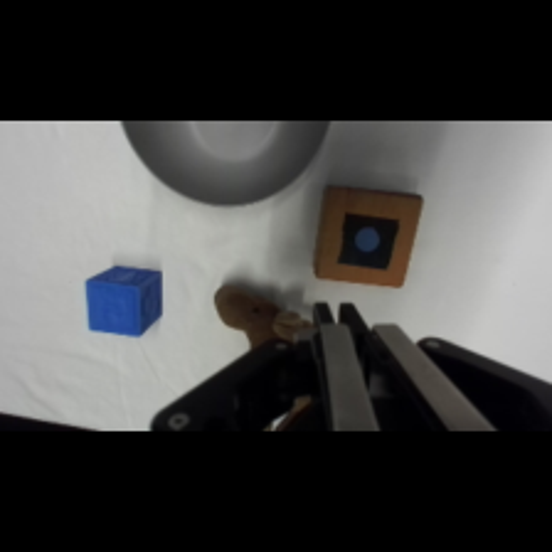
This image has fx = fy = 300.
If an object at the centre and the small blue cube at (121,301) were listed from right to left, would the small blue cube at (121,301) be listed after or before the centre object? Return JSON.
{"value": "after"}
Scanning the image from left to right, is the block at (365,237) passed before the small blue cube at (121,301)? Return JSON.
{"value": "no"}
